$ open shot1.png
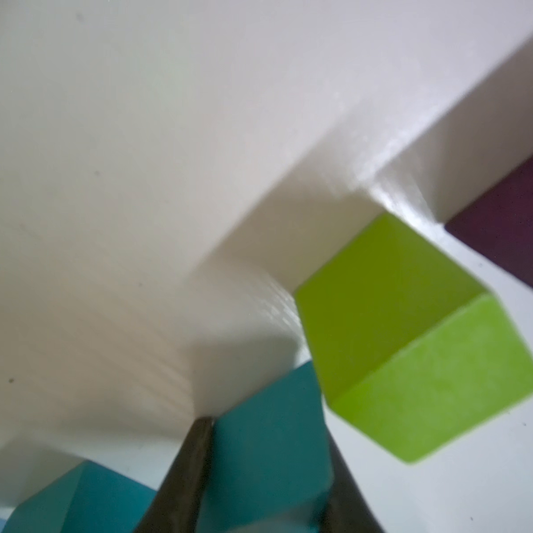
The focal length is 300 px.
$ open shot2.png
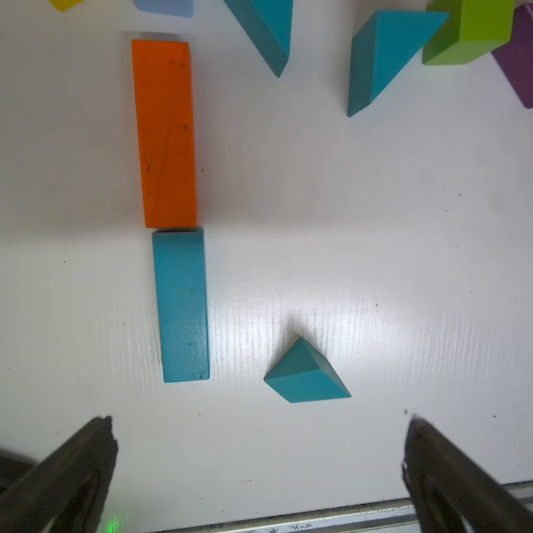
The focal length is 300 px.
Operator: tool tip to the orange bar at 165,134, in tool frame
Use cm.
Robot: left by 5.0, up by 7.5 and forward by 11.0
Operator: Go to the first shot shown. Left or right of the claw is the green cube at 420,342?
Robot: right
